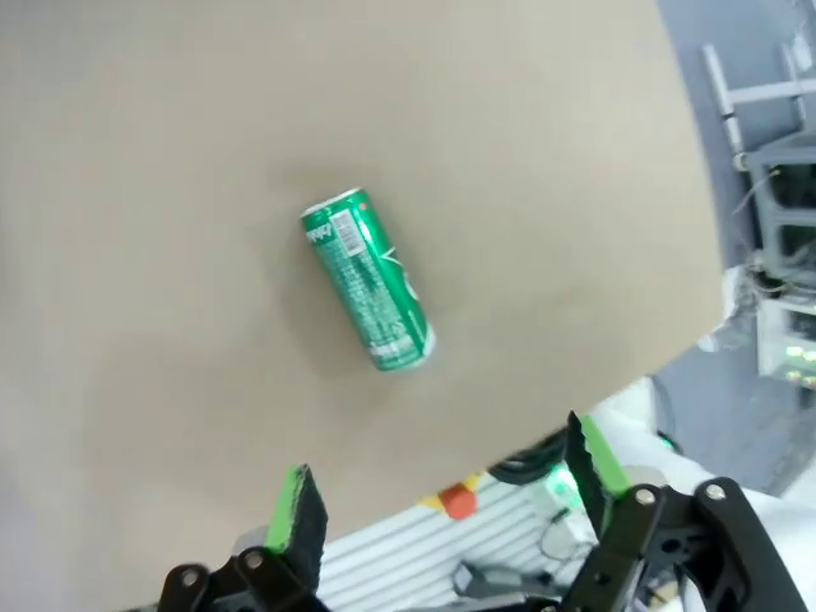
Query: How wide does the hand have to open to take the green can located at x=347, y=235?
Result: 4.7cm.
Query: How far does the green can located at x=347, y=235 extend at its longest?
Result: 12.9cm.
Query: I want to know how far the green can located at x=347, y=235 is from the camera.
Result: 29.7cm.
